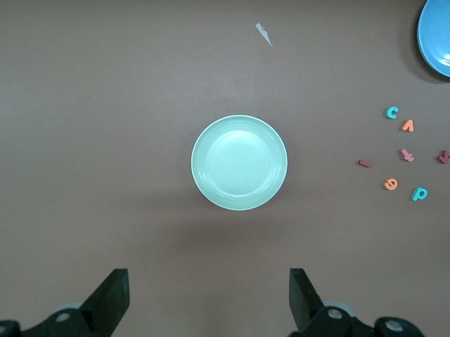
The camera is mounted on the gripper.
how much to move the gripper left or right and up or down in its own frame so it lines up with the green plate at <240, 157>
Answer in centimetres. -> Right: 3.7 cm, then up: 5.5 cm.
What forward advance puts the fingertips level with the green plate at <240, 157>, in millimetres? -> 420 mm.
